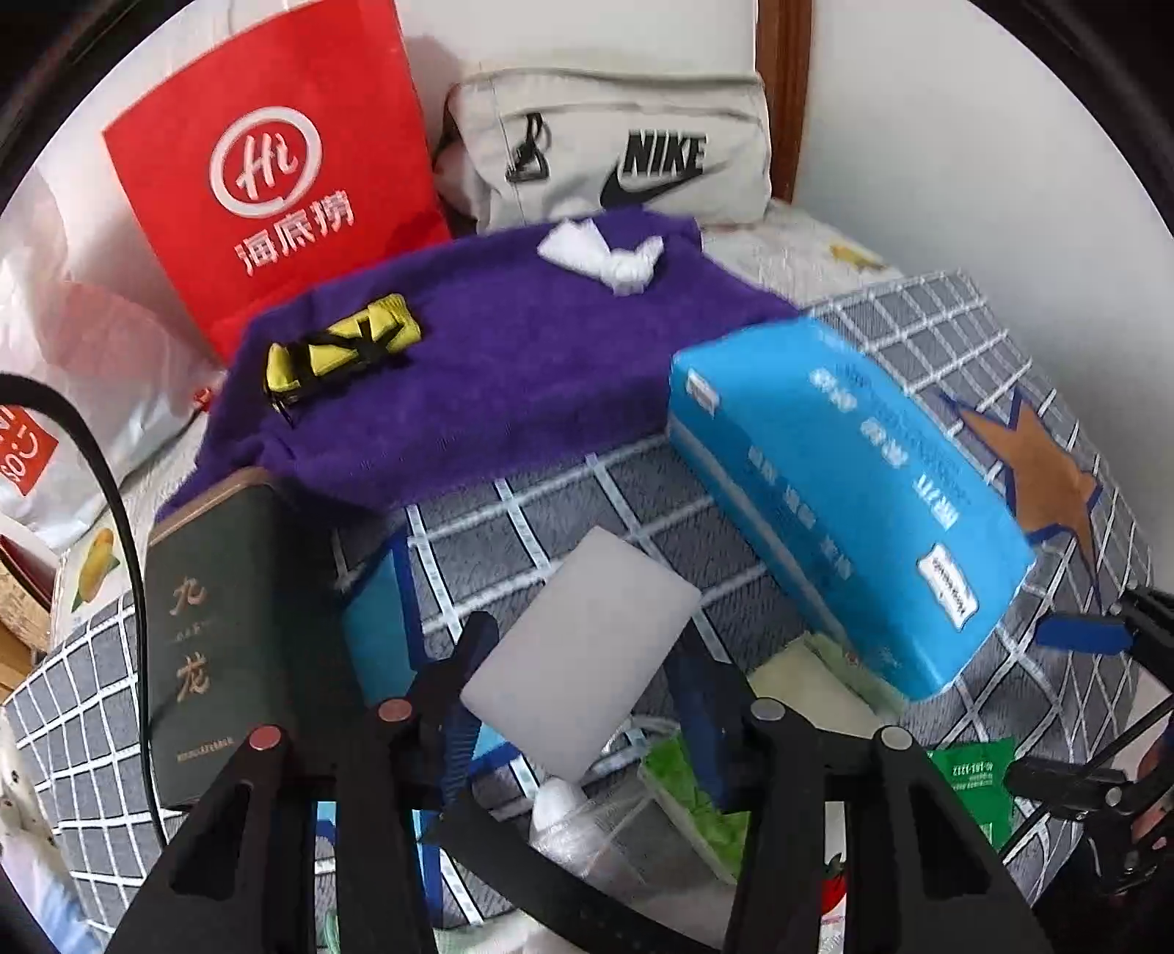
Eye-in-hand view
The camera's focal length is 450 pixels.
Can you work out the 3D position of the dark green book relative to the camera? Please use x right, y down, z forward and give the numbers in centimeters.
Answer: (-10.3, 4.2, 10.7)
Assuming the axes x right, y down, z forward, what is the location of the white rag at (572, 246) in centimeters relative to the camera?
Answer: (-0.4, -18.9, 28.4)
